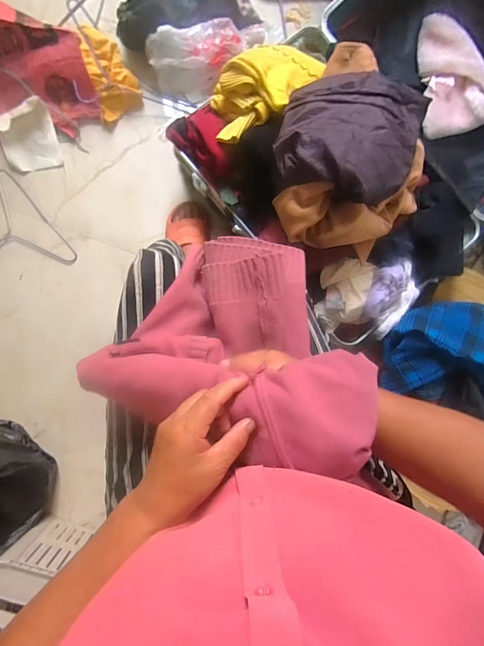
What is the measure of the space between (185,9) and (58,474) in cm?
121.7

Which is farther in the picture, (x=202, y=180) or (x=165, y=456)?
(x=202, y=180)

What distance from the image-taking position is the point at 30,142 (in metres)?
0.857

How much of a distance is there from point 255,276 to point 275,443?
0.614 feet

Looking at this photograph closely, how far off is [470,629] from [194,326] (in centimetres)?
34.8

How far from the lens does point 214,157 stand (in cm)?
69.0

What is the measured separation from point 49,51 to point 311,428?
0.996 metres

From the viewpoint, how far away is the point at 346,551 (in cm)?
23.4

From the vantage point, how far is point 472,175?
875 mm

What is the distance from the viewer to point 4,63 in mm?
805

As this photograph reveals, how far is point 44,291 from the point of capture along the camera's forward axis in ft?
2.834

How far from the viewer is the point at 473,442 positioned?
0.294 meters

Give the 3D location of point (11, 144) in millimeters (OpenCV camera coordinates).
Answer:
(-575, -445, 852)

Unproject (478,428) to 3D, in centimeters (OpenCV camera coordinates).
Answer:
(20.7, 9.3, 30.0)

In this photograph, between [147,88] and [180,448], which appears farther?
[147,88]

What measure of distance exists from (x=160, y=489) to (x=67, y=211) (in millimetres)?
828

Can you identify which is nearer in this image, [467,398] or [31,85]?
[467,398]

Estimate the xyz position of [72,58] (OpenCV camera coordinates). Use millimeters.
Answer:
(-394, -613, 792)

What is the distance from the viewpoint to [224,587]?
0.221m

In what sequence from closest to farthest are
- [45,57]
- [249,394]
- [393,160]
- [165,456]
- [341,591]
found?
[341,591], [165,456], [249,394], [393,160], [45,57]

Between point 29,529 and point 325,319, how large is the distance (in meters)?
0.806

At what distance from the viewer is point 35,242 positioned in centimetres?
86.3

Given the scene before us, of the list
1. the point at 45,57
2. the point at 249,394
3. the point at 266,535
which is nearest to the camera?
the point at 266,535
